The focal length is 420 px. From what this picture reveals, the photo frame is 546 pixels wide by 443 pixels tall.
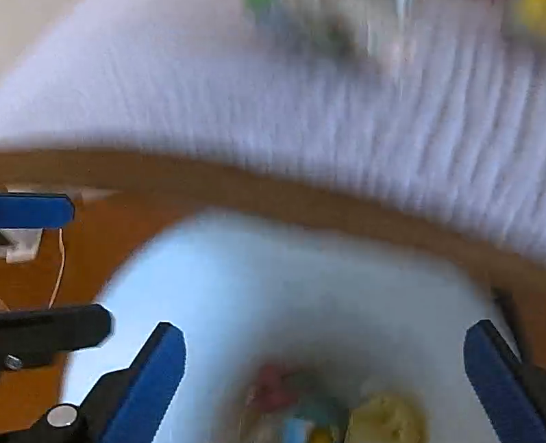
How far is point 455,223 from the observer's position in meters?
0.13

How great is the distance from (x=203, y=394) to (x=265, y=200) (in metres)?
0.19

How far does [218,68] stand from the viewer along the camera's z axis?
204mm

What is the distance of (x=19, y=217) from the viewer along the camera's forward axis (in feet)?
0.51

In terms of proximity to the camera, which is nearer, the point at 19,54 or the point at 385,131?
the point at 385,131

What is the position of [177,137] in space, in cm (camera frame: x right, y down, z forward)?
(-4.3, -3.7, 18.4)

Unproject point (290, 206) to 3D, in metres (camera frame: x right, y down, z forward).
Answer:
(0.007, -0.006, 0.166)

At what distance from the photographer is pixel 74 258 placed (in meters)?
1.30

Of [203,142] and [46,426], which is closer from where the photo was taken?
[46,426]

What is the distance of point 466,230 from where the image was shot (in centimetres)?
13.0

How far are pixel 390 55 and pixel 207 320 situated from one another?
8.03 inches

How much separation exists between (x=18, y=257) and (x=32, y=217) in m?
1.48

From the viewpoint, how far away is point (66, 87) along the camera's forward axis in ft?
0.81

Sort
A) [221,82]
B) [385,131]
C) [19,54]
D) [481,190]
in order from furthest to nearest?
[19,54]
[221,82]
[385,131]
[481,190]

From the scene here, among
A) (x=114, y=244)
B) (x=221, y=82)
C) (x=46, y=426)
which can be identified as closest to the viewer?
(x=46, y=426)

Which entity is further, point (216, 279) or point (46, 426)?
point (216, 279)

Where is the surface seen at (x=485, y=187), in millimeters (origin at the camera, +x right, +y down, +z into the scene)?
(71, -12, 130)

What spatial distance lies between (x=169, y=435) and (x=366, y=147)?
23.7cm

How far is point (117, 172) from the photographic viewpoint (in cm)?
20.1

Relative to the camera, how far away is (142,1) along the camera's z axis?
291mm

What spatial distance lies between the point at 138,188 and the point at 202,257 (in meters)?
0.07

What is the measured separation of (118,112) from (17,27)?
3.077ft

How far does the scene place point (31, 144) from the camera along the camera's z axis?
0.742 feet
